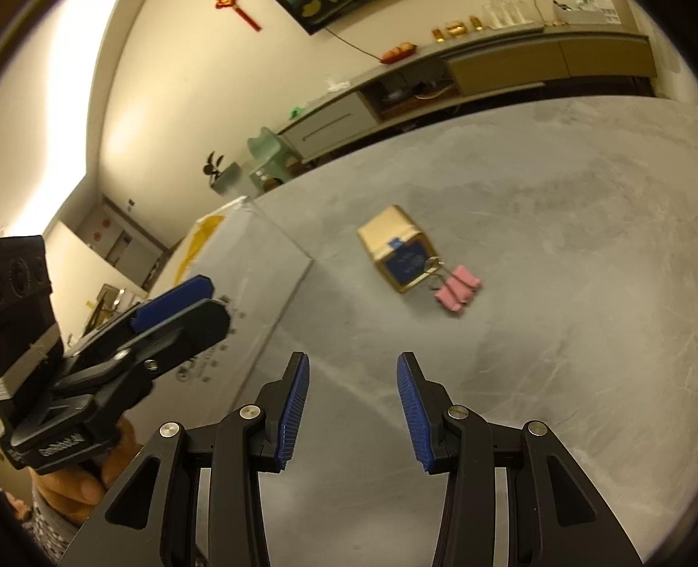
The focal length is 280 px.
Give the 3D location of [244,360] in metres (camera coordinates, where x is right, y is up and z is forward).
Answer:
(-0.120, -0.088, 0.291)

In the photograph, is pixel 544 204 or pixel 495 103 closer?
pixel 544 204

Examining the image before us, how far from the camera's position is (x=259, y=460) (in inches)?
2.45

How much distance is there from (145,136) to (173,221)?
1.69m

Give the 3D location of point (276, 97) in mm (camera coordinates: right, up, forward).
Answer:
(-524, 1349, 1622)

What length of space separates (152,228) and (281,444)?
218.77 inches

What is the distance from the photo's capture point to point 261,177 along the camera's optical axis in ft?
6.16

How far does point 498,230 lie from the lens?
210 millimetres

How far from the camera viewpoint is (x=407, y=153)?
376mm

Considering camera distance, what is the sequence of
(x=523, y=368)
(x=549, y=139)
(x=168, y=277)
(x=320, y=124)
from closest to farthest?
(x=523, y=368)
(x=549, y=139)
(x=168, y=277)
(x=320, y=124)

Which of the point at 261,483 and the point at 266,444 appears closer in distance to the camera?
the point at 266,444

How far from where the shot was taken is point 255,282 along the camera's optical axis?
29.5 cm

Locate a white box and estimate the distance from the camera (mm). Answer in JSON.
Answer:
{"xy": [245, 268], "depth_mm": 284}

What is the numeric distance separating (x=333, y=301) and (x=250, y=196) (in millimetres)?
2355

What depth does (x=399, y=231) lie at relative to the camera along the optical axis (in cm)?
21.0

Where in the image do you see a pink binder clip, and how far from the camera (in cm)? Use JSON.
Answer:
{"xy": [457, 289], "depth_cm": 19.4}

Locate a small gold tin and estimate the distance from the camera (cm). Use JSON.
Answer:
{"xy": [398, 254], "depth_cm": 20.6}

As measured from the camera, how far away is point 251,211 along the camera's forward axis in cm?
28.3

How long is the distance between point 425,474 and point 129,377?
168mm

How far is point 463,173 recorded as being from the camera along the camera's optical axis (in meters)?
0.28
